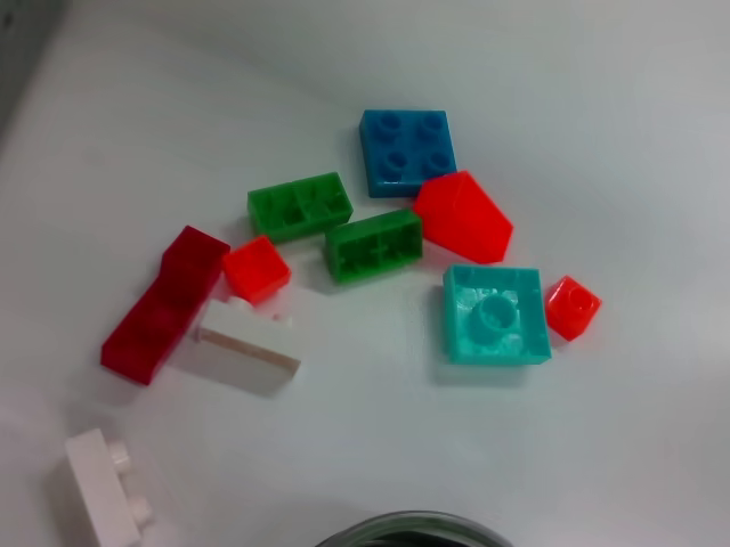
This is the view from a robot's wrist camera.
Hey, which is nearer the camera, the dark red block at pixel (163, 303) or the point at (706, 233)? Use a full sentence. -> Of the dark red block at pixel (163, 303) and the point at (706, 233), the camera is closer to the dark red block at pixel (163, 303).
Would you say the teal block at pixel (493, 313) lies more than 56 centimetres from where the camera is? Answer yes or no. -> No
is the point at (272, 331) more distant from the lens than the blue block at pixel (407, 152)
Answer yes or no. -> No
